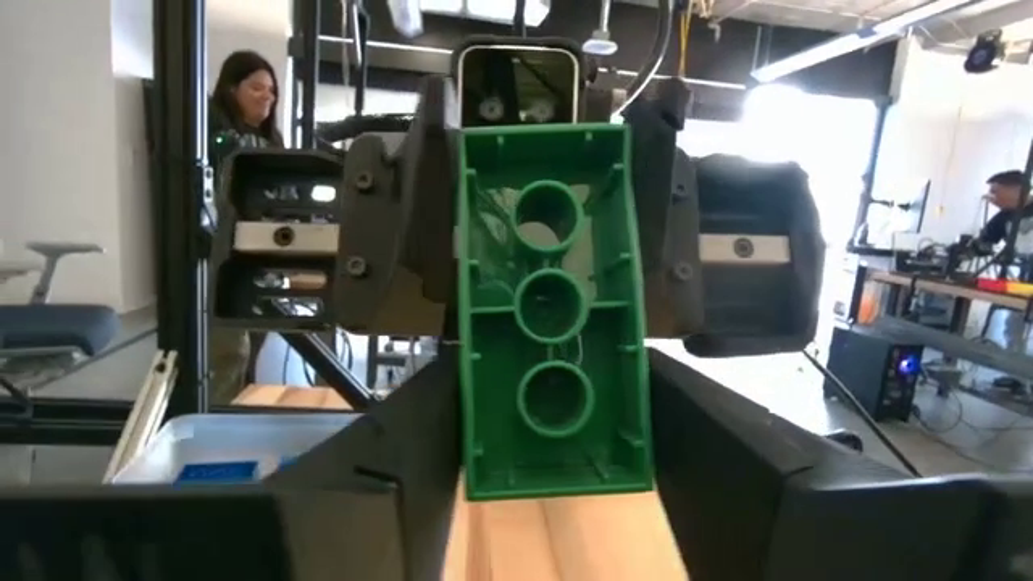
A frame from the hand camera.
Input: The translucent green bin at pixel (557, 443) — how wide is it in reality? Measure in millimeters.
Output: 33
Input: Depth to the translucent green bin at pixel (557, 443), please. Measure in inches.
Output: 3.7
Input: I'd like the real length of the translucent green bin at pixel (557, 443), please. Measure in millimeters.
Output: 65
